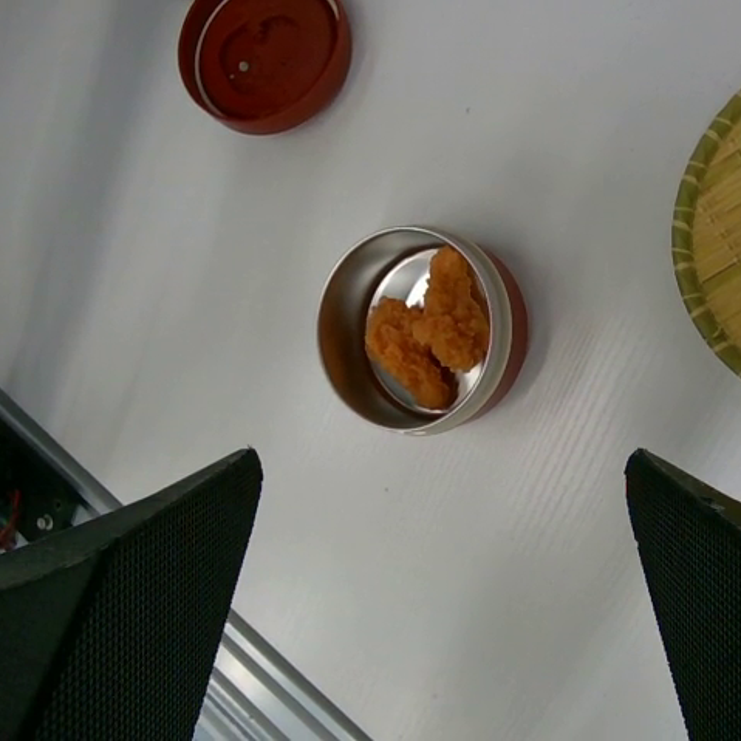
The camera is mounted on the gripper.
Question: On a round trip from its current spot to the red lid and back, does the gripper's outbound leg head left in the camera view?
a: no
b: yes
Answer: b

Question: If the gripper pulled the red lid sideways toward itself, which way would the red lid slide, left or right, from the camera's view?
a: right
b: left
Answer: a

